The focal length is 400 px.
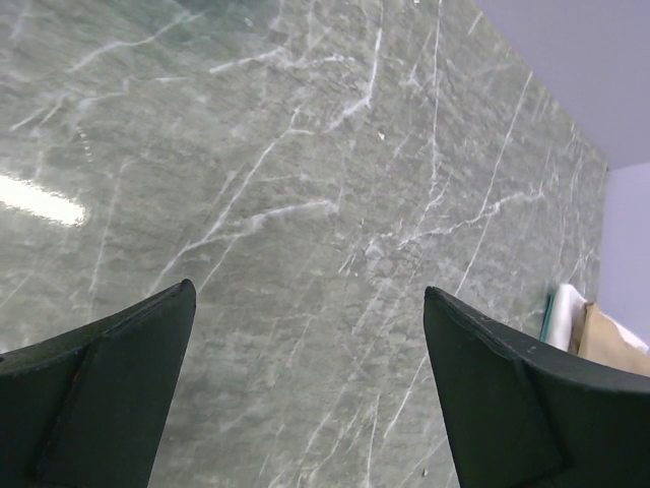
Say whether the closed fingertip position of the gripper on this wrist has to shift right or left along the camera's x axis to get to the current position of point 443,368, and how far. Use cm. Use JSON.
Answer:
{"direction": "right", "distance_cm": 4.3}

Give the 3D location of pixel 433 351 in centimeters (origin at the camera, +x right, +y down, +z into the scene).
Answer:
(3.7, 3.6, 13.5)

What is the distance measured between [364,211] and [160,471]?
0.289 m

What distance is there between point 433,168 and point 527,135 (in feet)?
0.839

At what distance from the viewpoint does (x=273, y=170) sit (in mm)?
359

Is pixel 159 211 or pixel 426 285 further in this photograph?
pixel 426 285

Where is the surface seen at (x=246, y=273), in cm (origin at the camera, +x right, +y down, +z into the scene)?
(-6.5, 2.3, 33.7)

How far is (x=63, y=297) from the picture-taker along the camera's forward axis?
260 mm

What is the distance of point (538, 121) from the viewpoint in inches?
26.11

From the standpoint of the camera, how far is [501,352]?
0.279 feet

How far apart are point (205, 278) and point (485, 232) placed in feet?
1.302

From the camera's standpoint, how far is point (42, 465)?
0.073m

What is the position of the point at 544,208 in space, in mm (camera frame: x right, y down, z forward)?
(367, -62, 655)

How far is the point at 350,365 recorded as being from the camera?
396mm

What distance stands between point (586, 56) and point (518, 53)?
100 millimetres

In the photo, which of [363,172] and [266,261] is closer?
[266,261]

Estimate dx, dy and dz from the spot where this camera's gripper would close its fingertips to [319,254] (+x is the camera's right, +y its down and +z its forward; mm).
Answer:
(2, -10, 233)

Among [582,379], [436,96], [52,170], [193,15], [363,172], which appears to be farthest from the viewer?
[436,96]

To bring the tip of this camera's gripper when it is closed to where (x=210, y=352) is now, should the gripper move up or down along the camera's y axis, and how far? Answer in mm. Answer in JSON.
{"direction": "down", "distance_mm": 66}

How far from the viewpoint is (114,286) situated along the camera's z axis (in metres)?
0.278

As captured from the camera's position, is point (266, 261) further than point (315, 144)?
No

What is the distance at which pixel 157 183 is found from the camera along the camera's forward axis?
30.0cm

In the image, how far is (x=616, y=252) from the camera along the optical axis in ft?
2.591

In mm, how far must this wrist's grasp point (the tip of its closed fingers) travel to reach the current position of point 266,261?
204

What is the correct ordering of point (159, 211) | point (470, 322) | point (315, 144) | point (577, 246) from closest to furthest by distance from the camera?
point (470, 322), point (159, 211), point (315, 144), point (577, 246)

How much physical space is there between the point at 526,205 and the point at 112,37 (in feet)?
1.917

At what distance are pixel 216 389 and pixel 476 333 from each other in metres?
0.267
